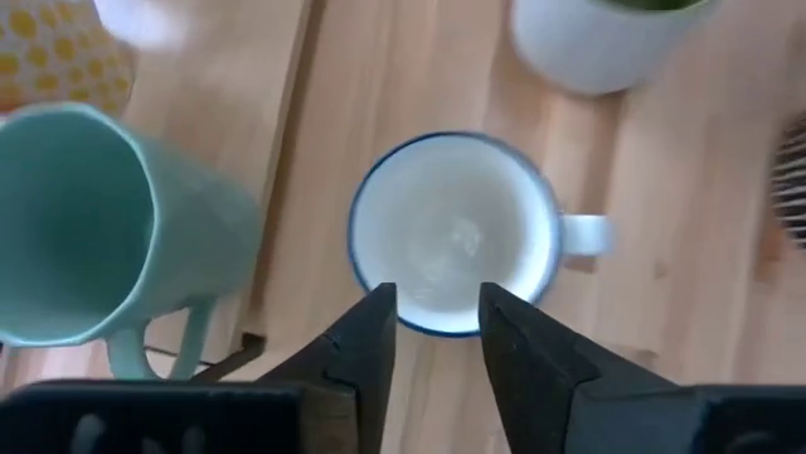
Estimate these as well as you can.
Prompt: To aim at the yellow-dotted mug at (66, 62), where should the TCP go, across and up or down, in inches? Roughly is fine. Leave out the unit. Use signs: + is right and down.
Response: [-7, -3]

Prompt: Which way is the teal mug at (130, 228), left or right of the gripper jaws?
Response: left

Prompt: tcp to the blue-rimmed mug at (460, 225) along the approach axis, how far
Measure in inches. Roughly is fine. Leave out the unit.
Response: 3

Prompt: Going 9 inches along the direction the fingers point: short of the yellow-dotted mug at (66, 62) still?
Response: Nope

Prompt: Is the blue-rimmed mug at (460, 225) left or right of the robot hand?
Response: right

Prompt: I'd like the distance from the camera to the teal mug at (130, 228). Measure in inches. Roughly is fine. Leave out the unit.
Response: 9

